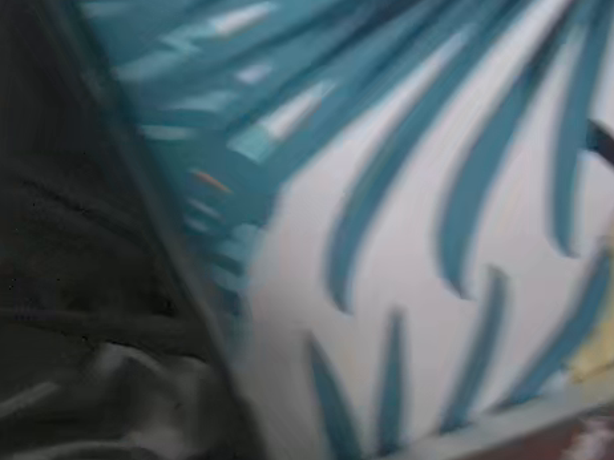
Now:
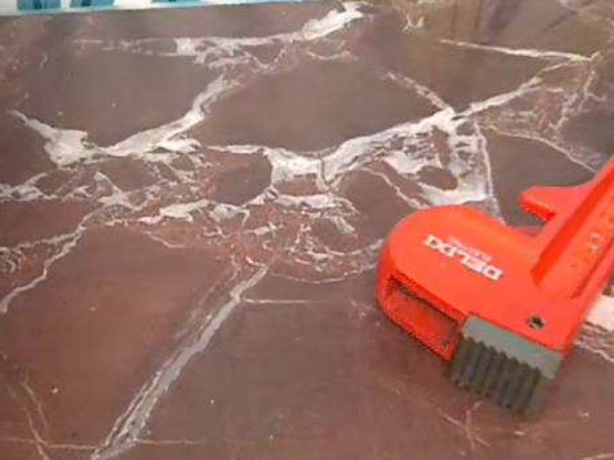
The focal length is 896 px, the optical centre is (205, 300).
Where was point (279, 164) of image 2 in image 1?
out of view
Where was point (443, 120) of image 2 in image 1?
out of view
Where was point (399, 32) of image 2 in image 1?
out of view
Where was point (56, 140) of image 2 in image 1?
out of view
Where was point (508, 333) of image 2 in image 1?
out of view
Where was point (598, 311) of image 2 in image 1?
out of view
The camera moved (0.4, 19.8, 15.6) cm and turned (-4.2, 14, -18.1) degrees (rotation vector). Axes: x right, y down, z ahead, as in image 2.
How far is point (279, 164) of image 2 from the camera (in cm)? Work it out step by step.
Same point in image 1: out of view, so can't triangulate
Depth by eye ≈ 32.7 cm
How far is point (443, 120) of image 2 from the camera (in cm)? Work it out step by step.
Same point in image 1: out of view, so can't triangulate
Depth by eye ≈ 34.5 cm
